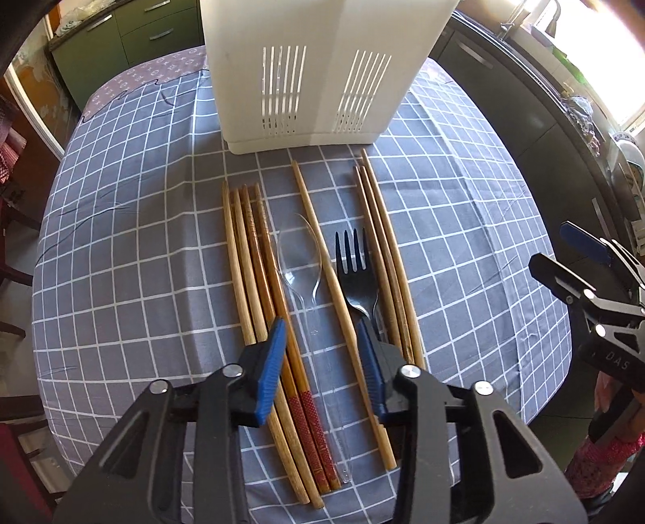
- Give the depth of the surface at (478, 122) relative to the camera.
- Its depth is about 26.2 centimeters.
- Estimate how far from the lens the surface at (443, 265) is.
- Roughly 18.0 centimeters from the viewpoint.
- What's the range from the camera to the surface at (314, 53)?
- Around 10.0 centimeters.
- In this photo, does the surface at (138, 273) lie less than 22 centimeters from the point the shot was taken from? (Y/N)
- Y
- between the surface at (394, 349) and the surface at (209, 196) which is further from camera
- The surface at (209, 196) is the farther one.
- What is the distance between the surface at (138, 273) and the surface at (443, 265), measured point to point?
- 22.8 centimeters or so.
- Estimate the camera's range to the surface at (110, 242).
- Roughly 14.1 centimeters.
